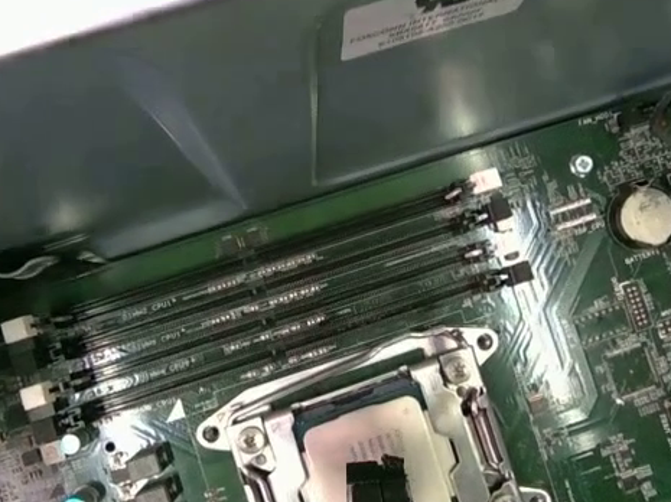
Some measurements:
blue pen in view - false
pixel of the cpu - (383,436)
